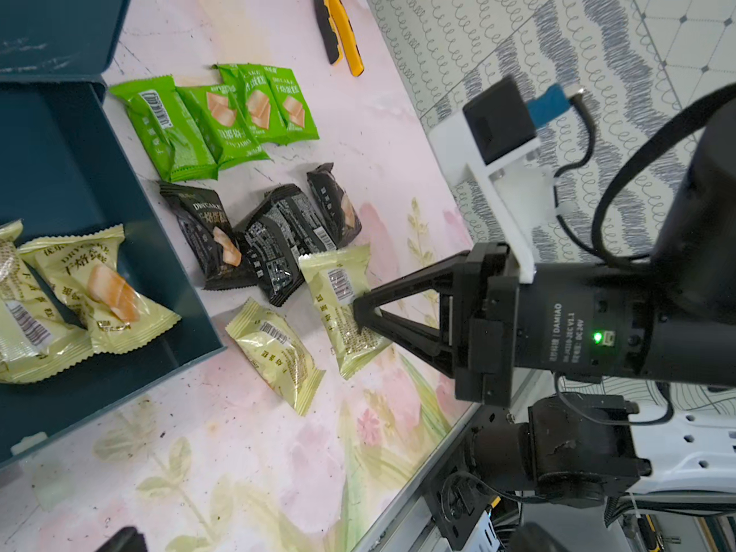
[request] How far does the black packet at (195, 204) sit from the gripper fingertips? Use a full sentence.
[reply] The black packet at (195, 204) is located 24.0 centimetres from the end effector's fingertips.
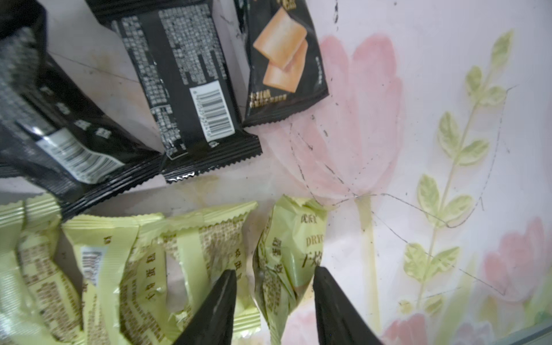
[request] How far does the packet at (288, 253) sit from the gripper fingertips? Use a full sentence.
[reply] The packet at (288, 253) is located 1.4 centimetres from the end effector's fingertips.
